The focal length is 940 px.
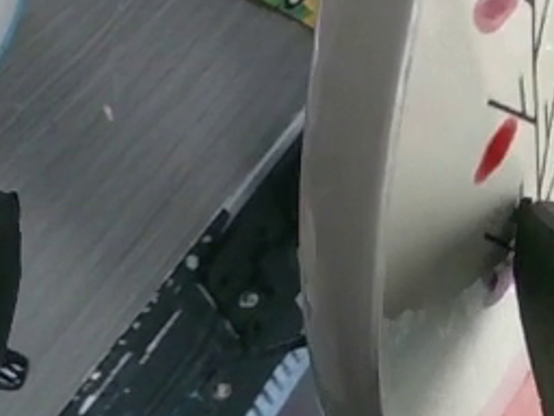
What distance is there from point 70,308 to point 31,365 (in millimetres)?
33

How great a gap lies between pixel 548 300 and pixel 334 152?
0.041 meters

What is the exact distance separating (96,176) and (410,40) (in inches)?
16.10

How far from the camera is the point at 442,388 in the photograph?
0.469 ft

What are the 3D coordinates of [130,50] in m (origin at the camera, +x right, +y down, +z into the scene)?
(-0.079, -0.085, 0.499)

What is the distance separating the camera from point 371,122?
3.92 inches

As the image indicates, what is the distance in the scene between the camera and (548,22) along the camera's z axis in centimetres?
13.7

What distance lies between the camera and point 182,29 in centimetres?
52.5

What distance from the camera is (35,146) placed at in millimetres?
462

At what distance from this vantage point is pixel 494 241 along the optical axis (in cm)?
14.3

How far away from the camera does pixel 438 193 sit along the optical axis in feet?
0.402

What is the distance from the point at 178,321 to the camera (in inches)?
21.20

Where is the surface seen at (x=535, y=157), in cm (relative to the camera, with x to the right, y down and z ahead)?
(4.1, -0.8, 14.7)

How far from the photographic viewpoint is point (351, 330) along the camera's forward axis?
11.2 centimetres

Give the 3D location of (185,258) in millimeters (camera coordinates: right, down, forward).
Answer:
(-52, 28, 541)

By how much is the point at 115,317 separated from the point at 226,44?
16.9 centimetres

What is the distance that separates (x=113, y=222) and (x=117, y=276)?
29mm
